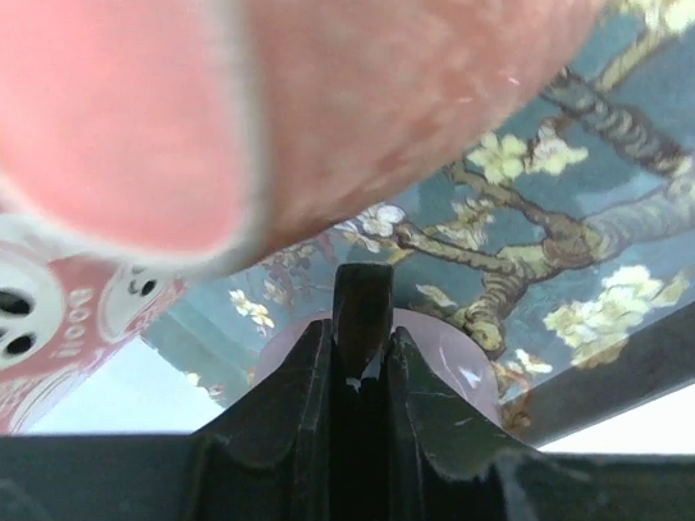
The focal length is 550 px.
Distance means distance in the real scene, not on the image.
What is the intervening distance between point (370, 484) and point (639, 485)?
81 mm

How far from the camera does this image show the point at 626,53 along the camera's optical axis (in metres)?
0.118

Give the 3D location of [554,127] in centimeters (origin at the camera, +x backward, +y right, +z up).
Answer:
(-13.4, 5.1, 3.3)

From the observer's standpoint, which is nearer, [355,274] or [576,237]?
[355,274]

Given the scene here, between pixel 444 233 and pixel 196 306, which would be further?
pixel 196 306

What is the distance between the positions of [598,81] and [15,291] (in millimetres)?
135

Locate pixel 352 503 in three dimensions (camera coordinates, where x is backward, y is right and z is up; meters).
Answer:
(-0.105, 0.001, -0.047)

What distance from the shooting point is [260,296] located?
0.238m

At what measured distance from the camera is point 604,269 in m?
0.150

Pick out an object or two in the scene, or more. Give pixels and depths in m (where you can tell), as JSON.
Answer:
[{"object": "pink mug", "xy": [229, 90]}, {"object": "flower-painted tray", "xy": [626, 205], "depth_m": 0.137}]

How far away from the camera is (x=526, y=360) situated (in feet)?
0.606

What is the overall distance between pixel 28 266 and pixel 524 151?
0.120 metres

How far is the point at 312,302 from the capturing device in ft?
0.728

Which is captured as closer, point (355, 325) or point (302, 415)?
point (302, 415)

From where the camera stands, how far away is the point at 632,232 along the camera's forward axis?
140mm

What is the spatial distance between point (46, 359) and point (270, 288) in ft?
0.365

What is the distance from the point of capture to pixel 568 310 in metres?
0.164

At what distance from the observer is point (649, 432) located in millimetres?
181
